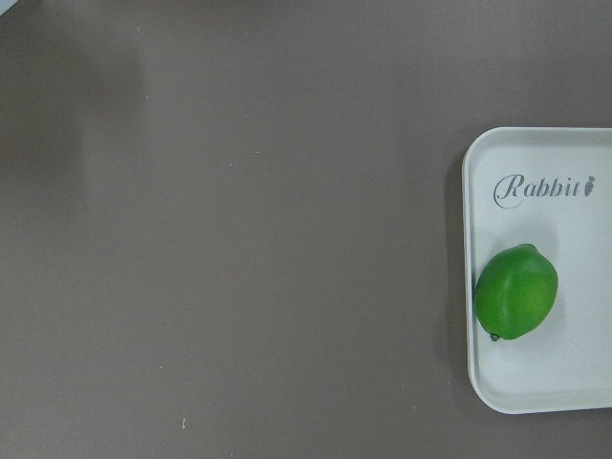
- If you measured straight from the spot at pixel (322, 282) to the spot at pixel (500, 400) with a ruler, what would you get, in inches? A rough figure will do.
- 7 inches
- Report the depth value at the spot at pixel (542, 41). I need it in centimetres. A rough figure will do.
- 36 centimetres
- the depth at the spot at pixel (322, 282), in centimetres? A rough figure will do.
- 34 centimetres
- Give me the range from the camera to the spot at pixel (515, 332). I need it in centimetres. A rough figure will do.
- 31 centimetres
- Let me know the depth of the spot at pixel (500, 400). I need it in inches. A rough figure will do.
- 14 inches
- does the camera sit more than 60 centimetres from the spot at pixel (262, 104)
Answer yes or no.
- no
